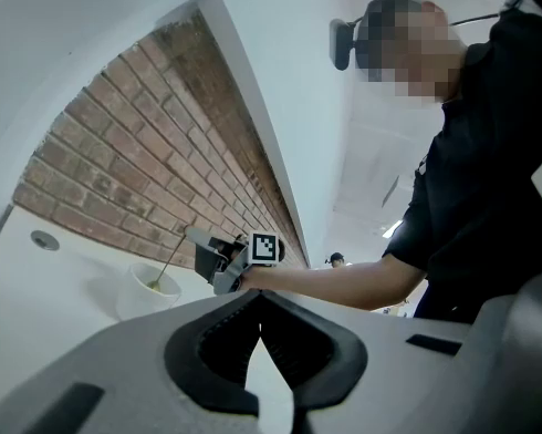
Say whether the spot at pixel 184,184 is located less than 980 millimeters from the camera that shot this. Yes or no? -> yes
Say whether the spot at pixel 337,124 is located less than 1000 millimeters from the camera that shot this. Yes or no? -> no
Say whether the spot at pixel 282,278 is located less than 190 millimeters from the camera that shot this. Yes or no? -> no
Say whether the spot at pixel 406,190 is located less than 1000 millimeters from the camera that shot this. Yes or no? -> no
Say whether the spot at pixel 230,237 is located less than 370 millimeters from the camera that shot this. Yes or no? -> no
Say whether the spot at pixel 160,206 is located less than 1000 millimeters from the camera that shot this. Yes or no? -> yes
